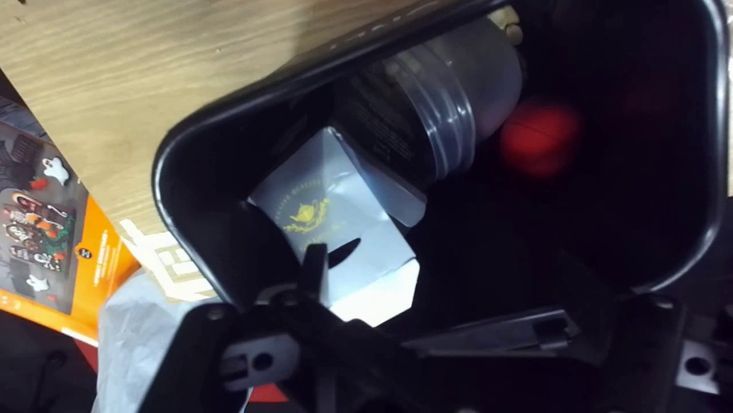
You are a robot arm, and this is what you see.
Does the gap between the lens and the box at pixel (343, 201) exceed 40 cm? no
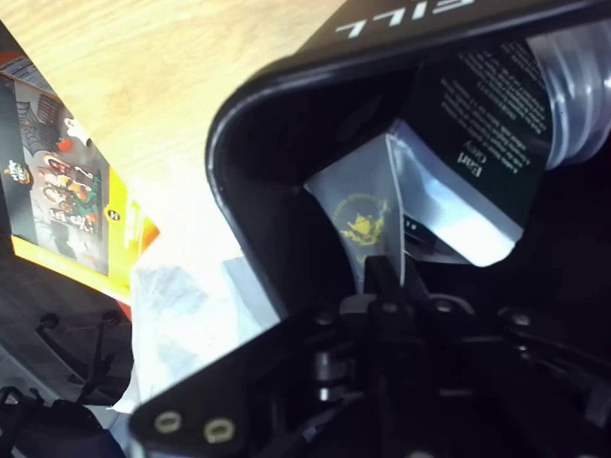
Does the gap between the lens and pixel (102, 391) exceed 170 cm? yes
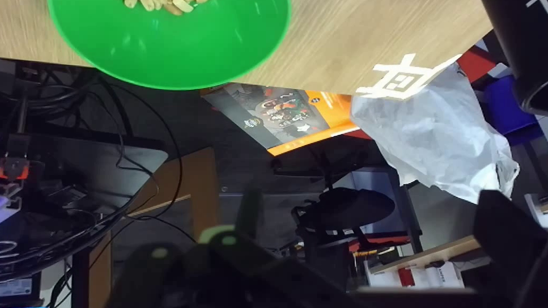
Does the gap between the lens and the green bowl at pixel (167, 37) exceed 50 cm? no
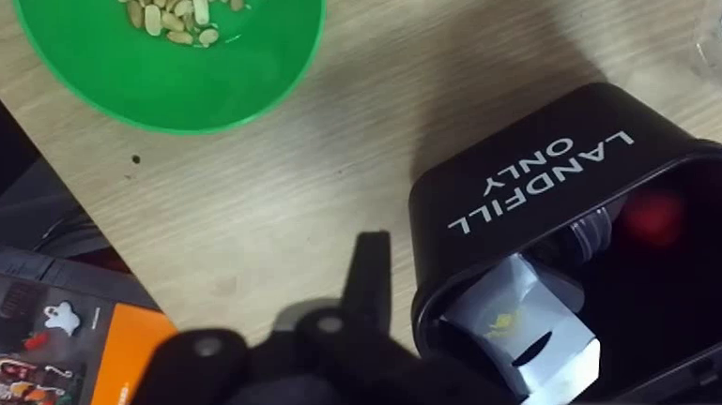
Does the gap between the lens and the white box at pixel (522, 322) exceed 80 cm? no
